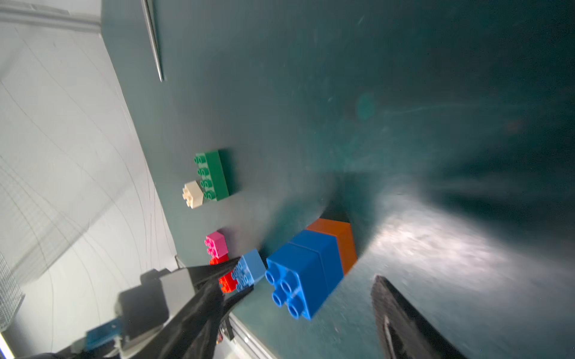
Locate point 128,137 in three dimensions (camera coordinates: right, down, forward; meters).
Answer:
(-0.554, -0.123, 0.683)

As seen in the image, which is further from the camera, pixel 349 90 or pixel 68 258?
pixel 68 258

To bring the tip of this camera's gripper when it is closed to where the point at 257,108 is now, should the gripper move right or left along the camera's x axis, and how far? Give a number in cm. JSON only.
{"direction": "left", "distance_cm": 3.5}

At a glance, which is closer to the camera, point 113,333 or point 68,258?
point 113,333

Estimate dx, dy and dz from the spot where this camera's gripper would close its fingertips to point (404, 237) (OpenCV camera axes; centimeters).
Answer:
(7.1, -1.4, 3.4)

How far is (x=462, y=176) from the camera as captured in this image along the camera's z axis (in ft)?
0.33

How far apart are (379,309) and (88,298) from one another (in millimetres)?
922

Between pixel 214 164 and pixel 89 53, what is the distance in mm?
694

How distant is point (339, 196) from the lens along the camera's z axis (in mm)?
156

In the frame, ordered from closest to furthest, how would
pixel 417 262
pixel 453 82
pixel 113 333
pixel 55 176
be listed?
pixel 453 82
pixel 417 262
pixel 113 333
pixel 55 176

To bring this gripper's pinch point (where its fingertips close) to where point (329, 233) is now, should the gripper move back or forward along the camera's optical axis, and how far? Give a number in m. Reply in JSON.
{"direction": "forward", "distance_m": 0.053}

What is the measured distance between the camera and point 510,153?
0.287 ft

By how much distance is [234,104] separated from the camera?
227 mm

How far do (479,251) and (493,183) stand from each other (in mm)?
35

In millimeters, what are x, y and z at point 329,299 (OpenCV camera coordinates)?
(37, 111, 194)

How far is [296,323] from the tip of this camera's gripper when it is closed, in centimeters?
19.6

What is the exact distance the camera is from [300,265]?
123 millimetres

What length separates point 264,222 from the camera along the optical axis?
0.792 ft

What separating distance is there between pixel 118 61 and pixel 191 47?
0.51 m

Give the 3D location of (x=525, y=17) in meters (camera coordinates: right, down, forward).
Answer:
(0.089, -0.056, 0.076)

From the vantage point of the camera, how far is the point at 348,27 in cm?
12.2

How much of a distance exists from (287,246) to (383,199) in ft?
0.24

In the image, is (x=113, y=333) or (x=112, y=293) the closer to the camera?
(x=113, y=333)

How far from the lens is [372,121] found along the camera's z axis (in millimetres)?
125

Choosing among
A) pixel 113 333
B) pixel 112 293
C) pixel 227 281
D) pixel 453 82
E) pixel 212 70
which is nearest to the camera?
pixel 453 82

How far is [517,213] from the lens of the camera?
0.296 ft

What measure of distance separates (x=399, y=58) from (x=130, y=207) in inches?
34.29
